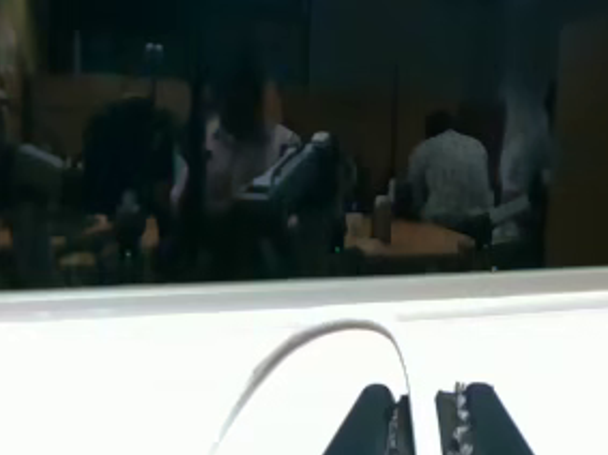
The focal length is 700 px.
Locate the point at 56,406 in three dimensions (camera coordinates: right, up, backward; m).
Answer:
(-0.166, -0.122, -0.527)

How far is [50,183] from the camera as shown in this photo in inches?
24.09

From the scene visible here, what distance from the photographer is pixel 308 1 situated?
73.6 cm

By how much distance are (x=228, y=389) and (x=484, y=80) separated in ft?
1.41

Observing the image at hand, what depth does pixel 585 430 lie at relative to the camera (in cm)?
63.0

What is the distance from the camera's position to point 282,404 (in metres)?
0.56

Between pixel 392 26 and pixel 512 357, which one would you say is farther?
pixel 392 26

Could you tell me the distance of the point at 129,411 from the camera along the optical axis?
1.767ft

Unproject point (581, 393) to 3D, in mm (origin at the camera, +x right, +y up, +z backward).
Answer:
(257, -155, -624)

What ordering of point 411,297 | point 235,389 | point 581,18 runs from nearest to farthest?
point 235,389
point 411,297
point 581,18

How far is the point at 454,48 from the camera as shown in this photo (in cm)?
74.1

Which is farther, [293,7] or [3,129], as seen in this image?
[293,7]

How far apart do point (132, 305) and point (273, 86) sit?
0.986 ft

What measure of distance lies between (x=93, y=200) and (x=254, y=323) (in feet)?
0.62

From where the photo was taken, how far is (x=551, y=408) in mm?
618

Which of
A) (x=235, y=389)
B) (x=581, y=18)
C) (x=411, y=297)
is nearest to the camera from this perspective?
(x=235, y=389)

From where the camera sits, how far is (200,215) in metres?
0.68

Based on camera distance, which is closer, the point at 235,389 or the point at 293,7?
the point at 235,389

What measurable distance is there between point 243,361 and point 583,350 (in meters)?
0.31

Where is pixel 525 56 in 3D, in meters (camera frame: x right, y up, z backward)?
(0.249, 0.193, -0.750)

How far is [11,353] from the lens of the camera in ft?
1.70

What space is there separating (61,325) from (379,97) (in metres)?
0.39

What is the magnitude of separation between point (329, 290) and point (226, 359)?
100mm
